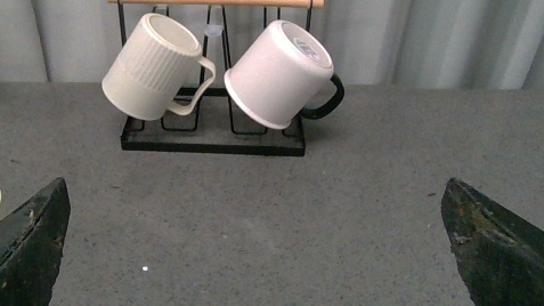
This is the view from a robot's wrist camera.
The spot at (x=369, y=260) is 0.0 inches above the tabletop.
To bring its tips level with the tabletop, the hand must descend 11.0 inches.
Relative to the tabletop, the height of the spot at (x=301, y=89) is 4.4 inches.
